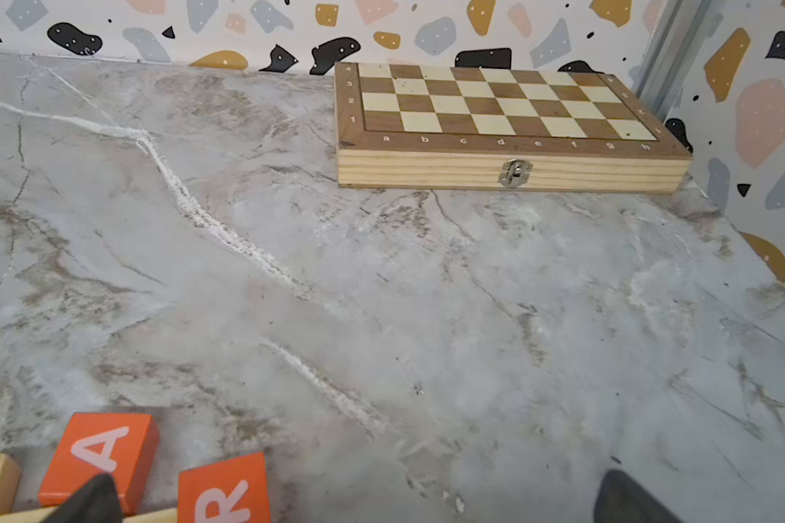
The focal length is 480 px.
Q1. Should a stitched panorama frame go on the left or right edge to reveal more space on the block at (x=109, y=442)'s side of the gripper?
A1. left

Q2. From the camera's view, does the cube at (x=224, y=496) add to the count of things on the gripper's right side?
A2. no

